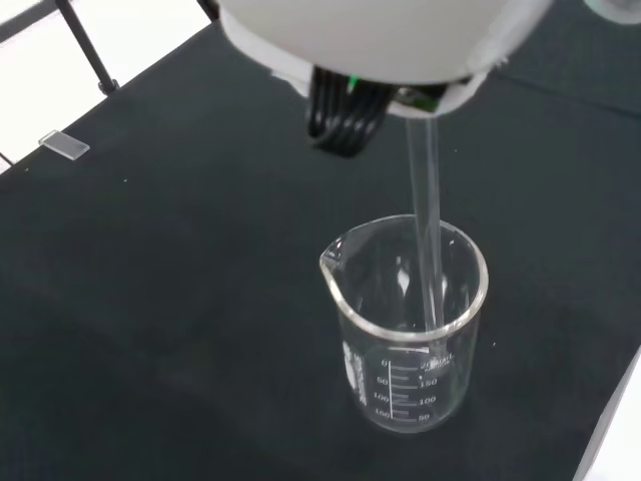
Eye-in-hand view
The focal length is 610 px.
1. Report the depth value at the rod seen at column 428, row 241. Round it.
28 cm, roughly.
2. Report the depth value at point column 121, row 438. Round it.
33 cm, roughly.
3. Report the depth value at point column 11, row 436. Round it.
33 cm, roughly.
4. Report the depth value at point column 342, row 243. Round it.
28 cm, roughly.
5. Report the depth value at point column 573, row 278. Round it.
36 cm, roughly.
